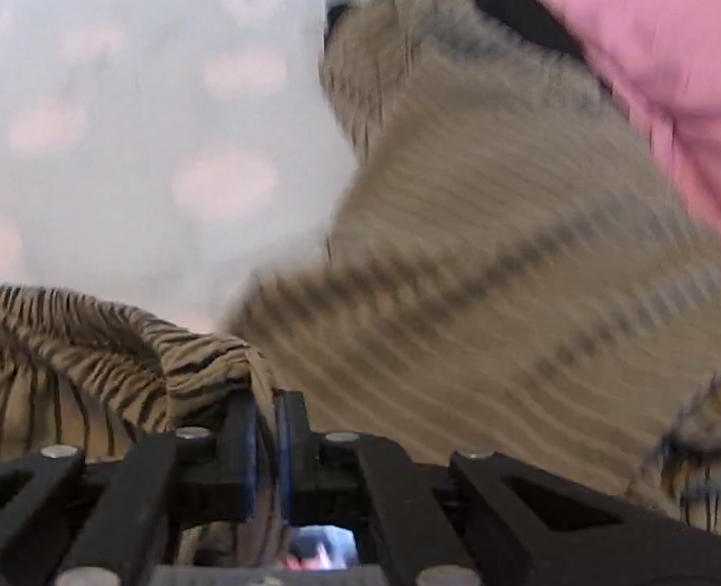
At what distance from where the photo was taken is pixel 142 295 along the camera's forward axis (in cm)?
34.4

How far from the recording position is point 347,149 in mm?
435

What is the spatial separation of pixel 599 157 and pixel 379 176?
0.481 feet

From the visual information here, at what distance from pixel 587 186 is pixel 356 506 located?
312mm

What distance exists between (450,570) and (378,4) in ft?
1.760

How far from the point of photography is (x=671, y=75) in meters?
0.462

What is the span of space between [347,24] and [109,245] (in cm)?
29.4

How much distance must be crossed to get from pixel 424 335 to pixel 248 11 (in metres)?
0.449

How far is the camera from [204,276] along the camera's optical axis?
13.99 inches

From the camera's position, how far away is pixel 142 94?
47.0 cm

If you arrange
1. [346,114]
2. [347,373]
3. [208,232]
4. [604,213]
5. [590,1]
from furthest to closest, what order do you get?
[590,1] > [346,114] > [208,232] > [604,213] > [347,373]

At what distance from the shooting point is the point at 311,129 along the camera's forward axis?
0.449 m

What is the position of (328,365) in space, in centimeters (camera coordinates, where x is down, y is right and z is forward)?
(3.1, -1.4, 26.0)

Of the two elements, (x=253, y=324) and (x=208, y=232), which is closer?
(x=253, y=324)

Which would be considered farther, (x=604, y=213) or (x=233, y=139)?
(x=233, y=139)

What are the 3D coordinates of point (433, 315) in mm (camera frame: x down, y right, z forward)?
(10, 33, 274)

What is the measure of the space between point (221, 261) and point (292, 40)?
0.275 meters

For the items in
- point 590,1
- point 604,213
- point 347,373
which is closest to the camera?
point 347,373

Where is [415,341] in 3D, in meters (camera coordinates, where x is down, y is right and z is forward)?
(0.021, 0.024, 0.266)

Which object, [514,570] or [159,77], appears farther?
[159,77]

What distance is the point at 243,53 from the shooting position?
1.686 feet

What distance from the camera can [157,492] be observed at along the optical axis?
74 mm

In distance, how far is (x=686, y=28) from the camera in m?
0.480
